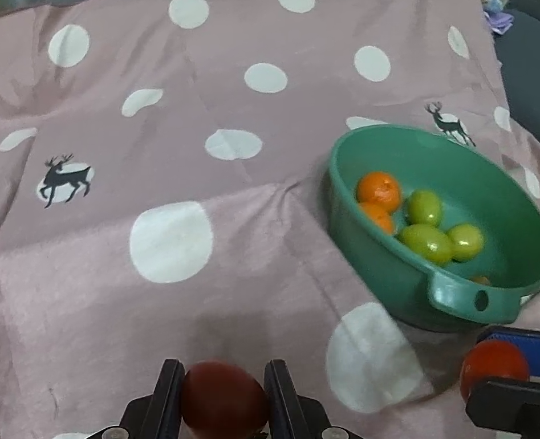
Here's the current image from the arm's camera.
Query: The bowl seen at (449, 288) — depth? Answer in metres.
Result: As far as I can tell, the bowl seen at (449, 288) is 0.18 m from the camera.
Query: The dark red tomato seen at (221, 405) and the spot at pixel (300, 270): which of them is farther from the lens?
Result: Out of the dark red tomato seen at (221, 405) and the spot at pixel (300, 270), the one further from the camera is the spot at pixel (300, 270).
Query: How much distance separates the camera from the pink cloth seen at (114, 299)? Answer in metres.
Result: Looking through the camera, the pink cloth seen at (114, 299) is about 0.24 m away.
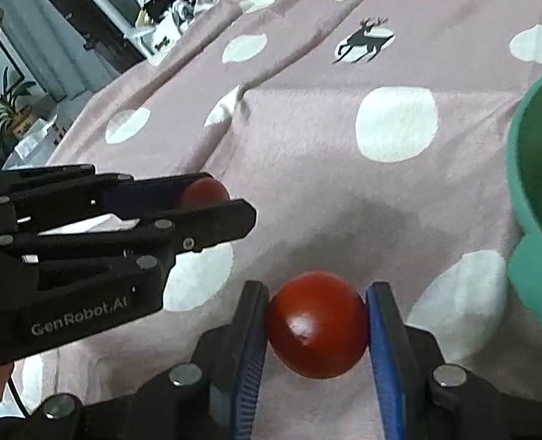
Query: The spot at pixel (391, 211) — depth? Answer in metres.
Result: As far as I can tell, the spot at pixel (391, 211) is 0.28 m from the camera.
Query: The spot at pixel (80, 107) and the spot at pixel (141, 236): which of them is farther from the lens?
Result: Out of the spot at pixel (80, 107) and the spot at pixel (141, 236), the one further from the camera is the spot at pixel (80, 107).
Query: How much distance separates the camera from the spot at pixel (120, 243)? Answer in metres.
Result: Looking through the camera, the spot at pixel (120, 243) is about 0.14 m away.
